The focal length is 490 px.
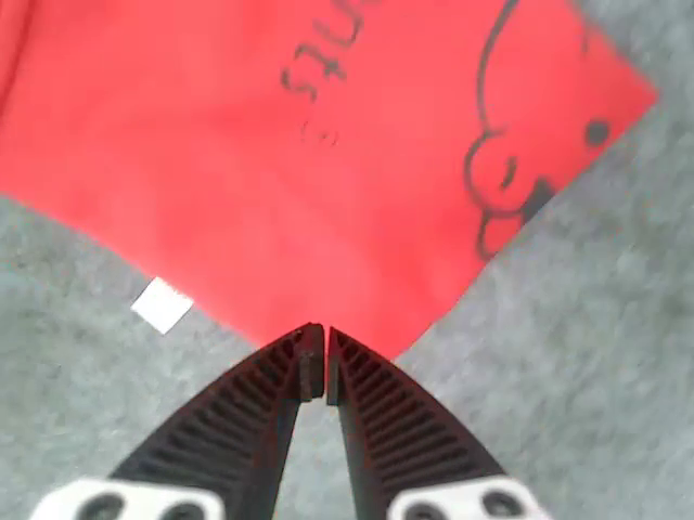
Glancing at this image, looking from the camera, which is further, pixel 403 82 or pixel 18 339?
pixel 18 339

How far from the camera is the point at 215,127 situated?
169mm

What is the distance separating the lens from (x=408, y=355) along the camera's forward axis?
0.21m

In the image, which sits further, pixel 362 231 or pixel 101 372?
pixel 101 372

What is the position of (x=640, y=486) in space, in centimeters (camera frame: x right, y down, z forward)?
(13.9, 11.2, 24.1)

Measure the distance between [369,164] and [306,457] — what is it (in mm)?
145

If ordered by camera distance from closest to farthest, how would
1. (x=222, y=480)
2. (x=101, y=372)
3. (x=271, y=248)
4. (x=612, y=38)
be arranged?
(x=222, y=480), (x=612, y=38), (x=271, y=248), (x=101, y=372)

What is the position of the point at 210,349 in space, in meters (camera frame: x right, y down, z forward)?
(-0.063, 0.038, 0.209)

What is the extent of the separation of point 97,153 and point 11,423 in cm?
14.3

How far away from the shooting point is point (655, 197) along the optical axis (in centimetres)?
17.8

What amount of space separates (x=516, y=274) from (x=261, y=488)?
0.443 feet

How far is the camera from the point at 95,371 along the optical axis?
0.703 ft

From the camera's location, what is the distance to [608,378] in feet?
0.69

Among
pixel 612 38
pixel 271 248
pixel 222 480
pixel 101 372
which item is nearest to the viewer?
pixel 222 480

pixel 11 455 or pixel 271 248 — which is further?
pixel 11 455

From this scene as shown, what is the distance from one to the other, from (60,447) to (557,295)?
0.24 metres

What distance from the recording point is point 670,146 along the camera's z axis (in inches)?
6.69

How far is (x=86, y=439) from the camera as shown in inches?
9.09

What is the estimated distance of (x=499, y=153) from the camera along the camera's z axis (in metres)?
0.17

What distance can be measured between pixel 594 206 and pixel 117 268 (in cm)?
18.2

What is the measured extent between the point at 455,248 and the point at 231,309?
0.09 m

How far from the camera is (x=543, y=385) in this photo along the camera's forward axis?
21.3cm

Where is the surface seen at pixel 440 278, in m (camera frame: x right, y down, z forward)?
(0.033, 0.007, 0.191)
